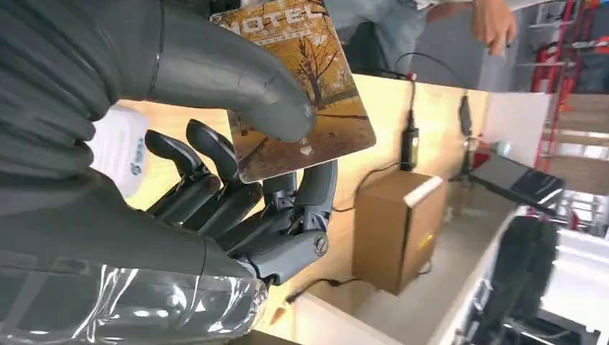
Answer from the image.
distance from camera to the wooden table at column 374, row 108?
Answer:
approximately 621 mm
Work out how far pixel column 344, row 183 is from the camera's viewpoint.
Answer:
approximately 604 mm
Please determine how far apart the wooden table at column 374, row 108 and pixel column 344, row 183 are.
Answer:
approximately 164 mm
